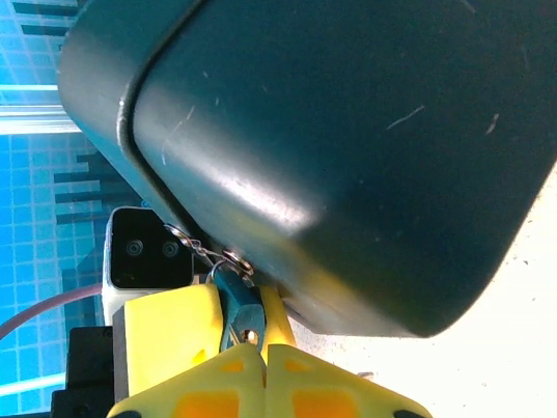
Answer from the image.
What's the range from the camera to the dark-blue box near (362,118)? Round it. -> 6 cm.
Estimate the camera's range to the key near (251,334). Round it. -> 11 cm.
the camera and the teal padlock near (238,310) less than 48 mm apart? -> Nope.
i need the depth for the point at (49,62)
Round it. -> 68 cm.
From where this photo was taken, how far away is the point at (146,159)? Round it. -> 7 cm.
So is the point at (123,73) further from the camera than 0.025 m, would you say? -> Yep.
